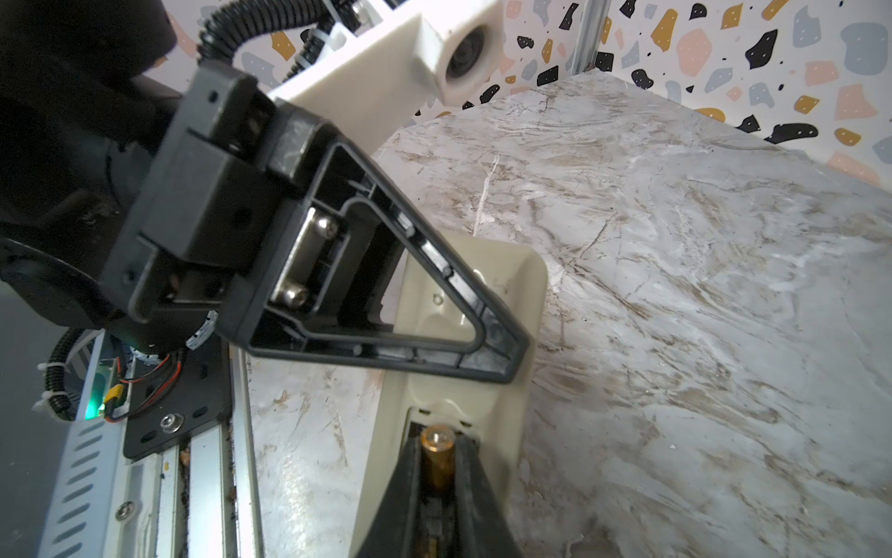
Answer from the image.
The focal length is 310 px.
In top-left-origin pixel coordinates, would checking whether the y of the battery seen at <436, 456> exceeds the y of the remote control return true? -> yes
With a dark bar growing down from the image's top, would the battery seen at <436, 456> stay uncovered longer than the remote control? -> yes
